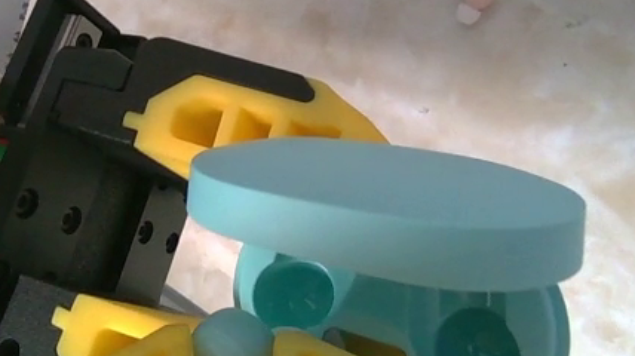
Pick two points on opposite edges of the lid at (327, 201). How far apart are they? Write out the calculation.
Actual size ≈ 5.2 cm
Edge pixels: (190, 179), (582, 244)
Apparent size = √((582 - 190)² + (244 - 179)²) = 397 px
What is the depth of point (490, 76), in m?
0.304
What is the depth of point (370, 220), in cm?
6.8
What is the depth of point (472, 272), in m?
0.065
